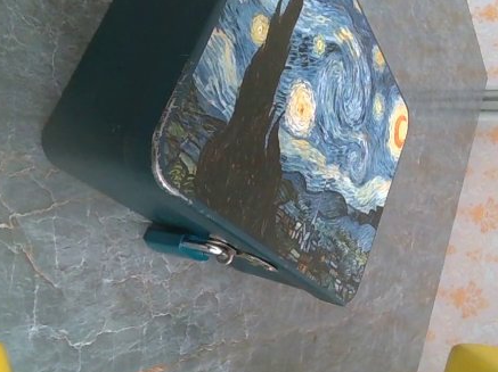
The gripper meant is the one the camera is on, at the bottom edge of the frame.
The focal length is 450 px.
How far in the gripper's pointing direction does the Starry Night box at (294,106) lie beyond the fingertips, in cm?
11.1 centimeters

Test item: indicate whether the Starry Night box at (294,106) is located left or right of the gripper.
right

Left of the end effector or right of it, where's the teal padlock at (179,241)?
left

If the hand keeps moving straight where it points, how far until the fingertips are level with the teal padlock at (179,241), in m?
0.114 meters

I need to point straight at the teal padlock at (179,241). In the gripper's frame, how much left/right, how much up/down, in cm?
left: 2.2 centimeters; down: 4.0 centimeters

